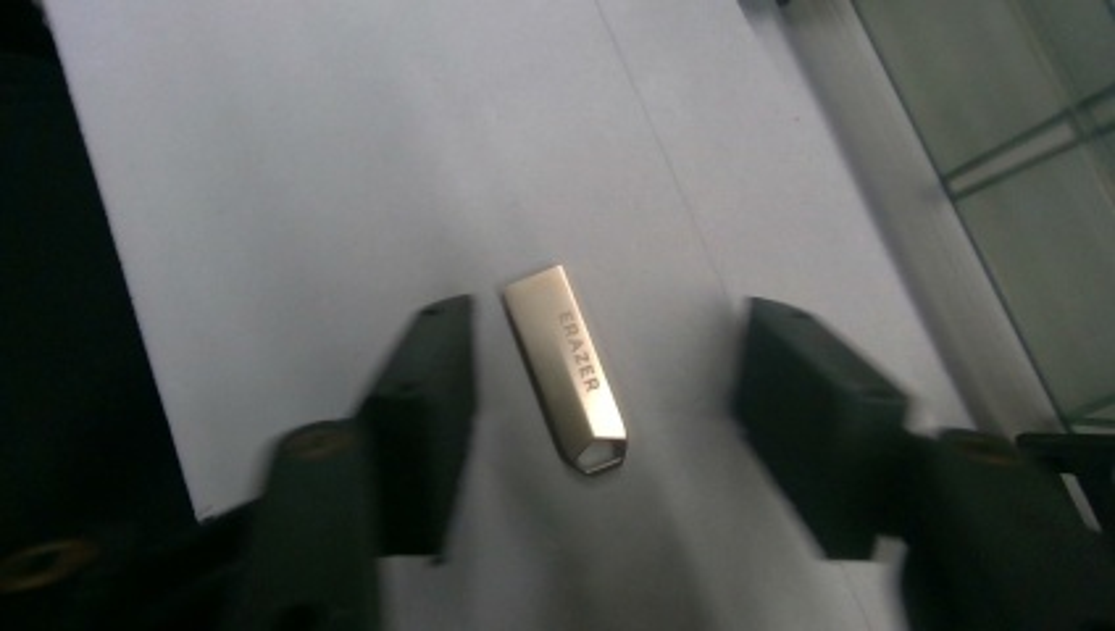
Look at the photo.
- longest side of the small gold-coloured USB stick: 3.9 cm
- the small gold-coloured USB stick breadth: 1.3 cm
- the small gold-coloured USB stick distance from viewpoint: 10.5 cm
